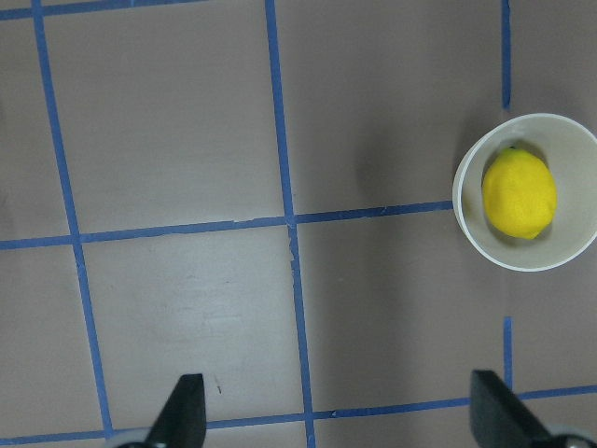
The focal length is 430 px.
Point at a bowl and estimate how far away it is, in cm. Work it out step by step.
Pixel: (556, 139)
Endpoints: (524, 115), (524, 271)
Apparent size = 271 − 115 = 156 px
Real size ≈ 14.9 cm
Distance = focal length × real size / apparent size = 430 × 14.9 / 156 = 41.1 cm
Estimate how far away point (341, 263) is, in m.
0.489
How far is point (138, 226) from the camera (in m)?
0.479
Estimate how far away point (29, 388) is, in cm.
50.7
